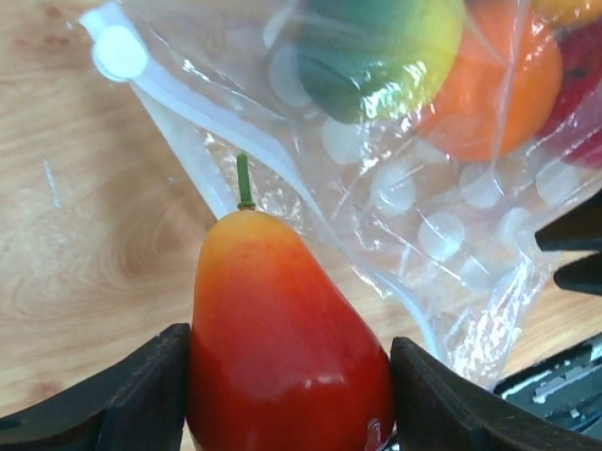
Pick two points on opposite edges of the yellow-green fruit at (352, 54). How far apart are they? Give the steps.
Real span ~ 7.2 cm
Edge pixels: (298, 54), (454, 54)
Span in the image = 454 - 298 = 156 px
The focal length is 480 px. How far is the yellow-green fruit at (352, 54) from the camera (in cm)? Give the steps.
Depth = focal length * real span / span in the image = 480 * 7.2 / 156 = 22.2 cm
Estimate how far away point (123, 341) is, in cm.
24.8
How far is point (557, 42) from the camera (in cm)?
22.7
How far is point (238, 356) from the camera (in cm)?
11.8
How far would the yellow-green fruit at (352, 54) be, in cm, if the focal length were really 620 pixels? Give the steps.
Depth = focal length * real span / span in the image = 620 * 7.2 / 156 = 28.6 cm
